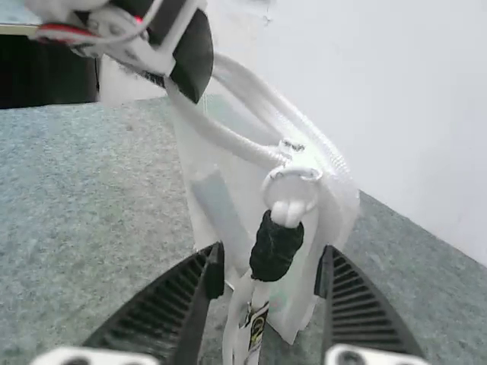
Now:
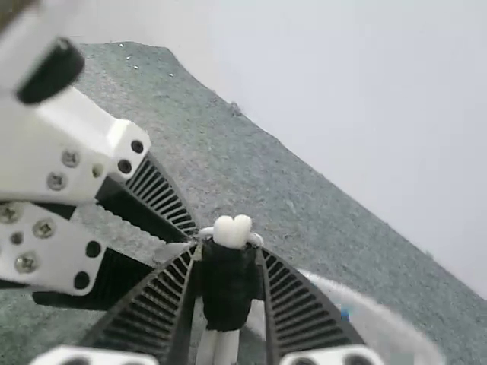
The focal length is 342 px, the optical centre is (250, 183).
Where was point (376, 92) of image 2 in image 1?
[475, 112]
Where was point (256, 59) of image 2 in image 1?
[318, 88]
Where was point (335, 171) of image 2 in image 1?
[424, 209]
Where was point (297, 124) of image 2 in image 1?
[372, 155]
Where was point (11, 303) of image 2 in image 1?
out of view
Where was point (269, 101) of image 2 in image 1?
[336, 132]
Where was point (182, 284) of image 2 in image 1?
on the gripper
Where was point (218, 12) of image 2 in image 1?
[274, 43]
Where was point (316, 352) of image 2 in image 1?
on the gripper
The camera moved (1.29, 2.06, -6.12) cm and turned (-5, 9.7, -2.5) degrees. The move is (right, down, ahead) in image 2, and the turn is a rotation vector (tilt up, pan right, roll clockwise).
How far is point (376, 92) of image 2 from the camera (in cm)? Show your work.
Same point in image 1: (475, 112)
Lens distortion: small
Without the rotation = (475, 112) rotated by (5, -9.7, 2.5) degrees = (406, 96)
Parallax in x = 406 - 376 = 30 px
Pixels from centre = 406 - 250 = 156 px
Depth = (focal length · move right - pixels from centre · move ahead) / parallax = (342 · 1.29 - 156 · (-6.12)) / 30 = (441.18 - (-954.72)) / 30 = 1395.9 / 30 = 46.5 cm
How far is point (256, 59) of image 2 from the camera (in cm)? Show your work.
Same point in image 1: (318, 88)
Lens distortion: small
Without the rotation = (318, 88) rotated by (5, -9.7, 2.5) degrees = (265, 59)
Parallax in x = 265 - 256 = 9 px, too small to triangulate
Depth ≈ 59.2 cm
